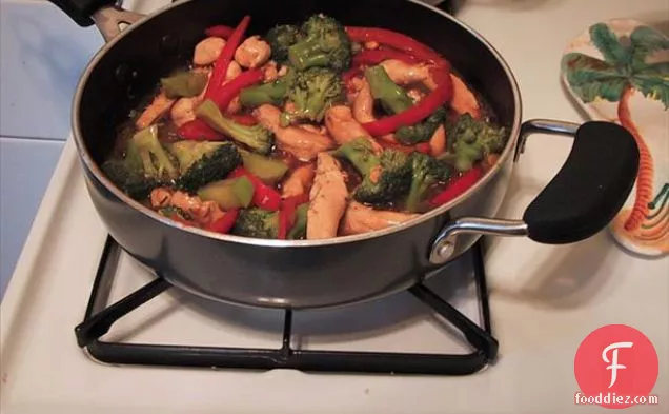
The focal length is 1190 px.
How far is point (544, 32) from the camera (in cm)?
95.5
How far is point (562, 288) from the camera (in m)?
0.760
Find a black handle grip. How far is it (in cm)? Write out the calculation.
Position in the image: (586, 185)
Edges: (543, 242), (627, 131)
Span in the image = sqrt((627 - 543)^2 + (242 - 131)^2) = 139 px
True span ≈ 7.7 cm
Depth = focal length * true span / span in the image = 1190 * 7.7 / 139 = 65.9 cm
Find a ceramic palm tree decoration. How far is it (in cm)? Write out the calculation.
Position in the image: (635, 104)
Edges: (610, 22), (659, 254)
Span in the image = sqrt((659 - 610)^2 + (254 - 22)^2) = 237 px
True span ≈ 17.6 cm
Depth = focal length * true span / span in the image = 1190 * 17.6 / 237 = 88.4 cm
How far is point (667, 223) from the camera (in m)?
0.784
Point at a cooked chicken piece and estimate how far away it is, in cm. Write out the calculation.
Position in the image: (326, 199)
Edges: (322, 238), (330, 155)
Span in the image = sqrt((330 - 322)^2 + (238 - 155)^2) = 83 px
True span ≈ 5.0 cm
Depth = focal length * true span / span in the image = 1190 * 5.0 / 83 = 71.7 cm
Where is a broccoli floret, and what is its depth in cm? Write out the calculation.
Position in the image: (401, 104)
Edges: (366, 69), (430, 137)
Span in the image = sqrt((430 - 366)^2 + (137 - 69)^2) = 93 px
True span ≈ 6.1 cm
Depth = focal length * true span / span in the image = 1190 * 6.1 / 93 = 78.1 cm
